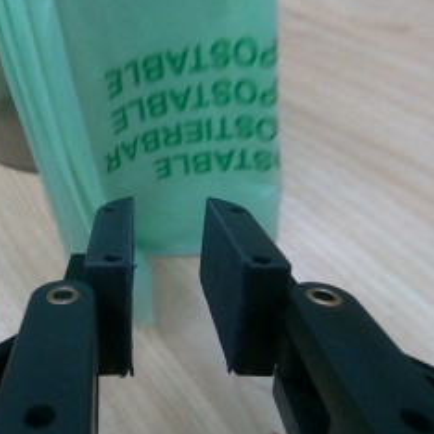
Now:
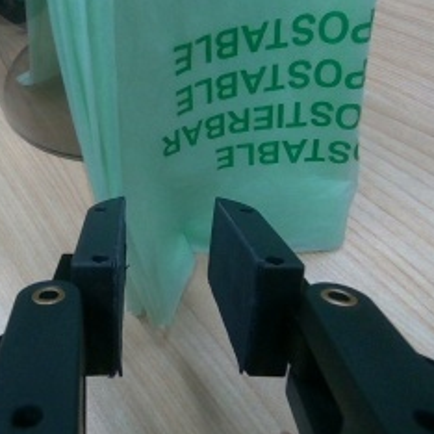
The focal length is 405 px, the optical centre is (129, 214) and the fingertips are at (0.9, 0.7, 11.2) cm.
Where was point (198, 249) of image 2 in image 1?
[150, 253]
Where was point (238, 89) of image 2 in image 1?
[168, 108]
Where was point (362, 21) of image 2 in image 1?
[268, 46]
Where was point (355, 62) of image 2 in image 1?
[266, 82]
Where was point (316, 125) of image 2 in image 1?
[240, 137]
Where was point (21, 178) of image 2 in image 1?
out of view
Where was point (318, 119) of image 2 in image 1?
[241, 132]
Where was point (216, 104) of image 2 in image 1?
[149, 122]
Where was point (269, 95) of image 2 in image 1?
[197, 111]
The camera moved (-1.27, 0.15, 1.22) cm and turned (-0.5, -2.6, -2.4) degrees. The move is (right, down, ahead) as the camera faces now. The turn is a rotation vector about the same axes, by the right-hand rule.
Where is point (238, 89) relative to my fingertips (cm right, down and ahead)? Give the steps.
Match in image 1: (168, 108)
Lens distortion: small
Corrected for the turn = (168, 108) rotated by (0.5, 2.6, 2.4) degrees = (191, 106)
Disparity in x = 191 − 238 = -47 px
Pixels from centre = 191 − 129 = 62 px
Depth = (focal length × move right − pixels from centre × move ahead) / disparity = (405 × (-1.27) − 62 × 1.22) / (-47) = (-514.35 − 75.64) / (-47) = -589.99 / (-47) = 12.6 cm
Right of the camera = (x − centre x) × depth / focal length = (238 − 129) × 12.6 / 405 = 3.4 cm
Down from the camera = (y − centre y) × depth / focal length = (89 − 214) × 12.6 / 405 = -3.9 cm
From the fingertips = (right, down, depth) − fingertips = (3.4, -3.9, 12.6) − (0.9, 0.7, 11.2) = (2.5, -4.6, 1.4) cm
Would the fingertips close on that exact spot? no
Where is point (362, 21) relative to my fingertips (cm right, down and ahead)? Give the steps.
Match in image 1: (268, 46)
Lens distortion: small
Corrected for the turn = (268, 46) rotated by (0.5, 2.6, 2.4) degrees = (297, 45)
Disparity in x = 297 − 362 = -65 px
Pixels from centre = 297 − 129 = 168 px
Depth = (focal length × move right − pixels from centre × move ahead) / disparity = (405 × (-1.27) − 168 × 1.22) / (-65) = (-514.35 − 204.96) / (-65) = -719.31 / (-65) = 11.1 cm
Right of the camera ≈ 6.5 cm
Down from the camera ≈ -5.4 cm
From the fingertips = (right, down, depth) − fingertips = (6.5, -5.4, 11.1) − (0.9, 0.7, 11.2) = (5.6, -6.1, -0.1) cm
Would the fingertips close on that exact spot? no
